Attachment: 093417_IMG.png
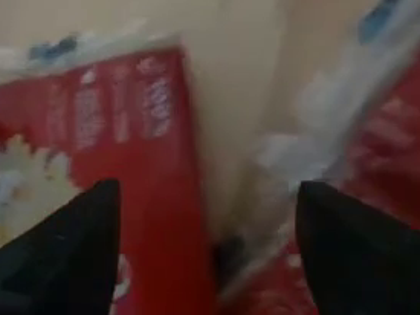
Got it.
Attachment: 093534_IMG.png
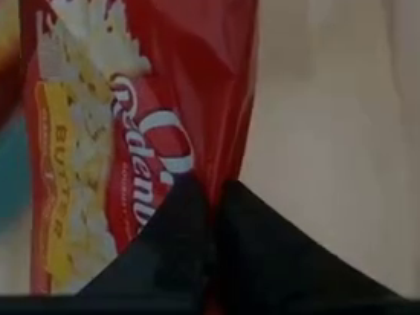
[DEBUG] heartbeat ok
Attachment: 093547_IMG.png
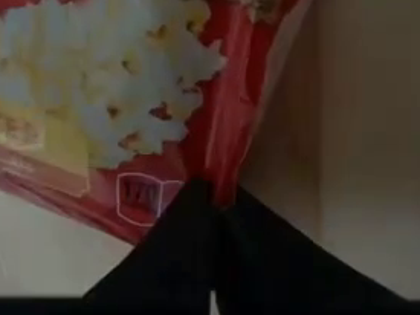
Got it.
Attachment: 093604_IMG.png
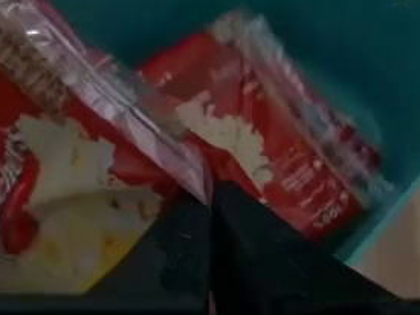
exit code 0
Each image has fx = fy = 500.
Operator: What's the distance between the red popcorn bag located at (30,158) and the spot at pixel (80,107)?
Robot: approximately 2.3 cm
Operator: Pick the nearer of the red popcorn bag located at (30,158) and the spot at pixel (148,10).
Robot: the red popcorn bag located at (30,158)
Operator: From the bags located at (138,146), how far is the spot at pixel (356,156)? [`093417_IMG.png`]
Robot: approximately 6.1 cm
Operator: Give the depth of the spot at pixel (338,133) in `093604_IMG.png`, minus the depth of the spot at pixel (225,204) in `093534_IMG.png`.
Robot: 13.1 cm
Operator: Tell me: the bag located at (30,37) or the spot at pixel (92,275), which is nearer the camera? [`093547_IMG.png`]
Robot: the bag located at (30,37)
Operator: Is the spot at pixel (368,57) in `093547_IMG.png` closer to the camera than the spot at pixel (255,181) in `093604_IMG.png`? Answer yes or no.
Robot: yes
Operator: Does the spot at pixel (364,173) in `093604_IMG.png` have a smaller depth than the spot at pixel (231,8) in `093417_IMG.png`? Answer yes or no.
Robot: no
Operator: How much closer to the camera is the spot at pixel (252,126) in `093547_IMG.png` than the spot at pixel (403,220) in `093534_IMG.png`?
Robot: 17.3 cm
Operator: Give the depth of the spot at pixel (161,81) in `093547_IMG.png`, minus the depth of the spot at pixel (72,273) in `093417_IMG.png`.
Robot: 2.8 cm
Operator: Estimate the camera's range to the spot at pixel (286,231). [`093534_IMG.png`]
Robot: approximately 8.0 cm
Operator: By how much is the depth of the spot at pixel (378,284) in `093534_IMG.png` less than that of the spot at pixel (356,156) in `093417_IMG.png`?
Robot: 7.3 cm
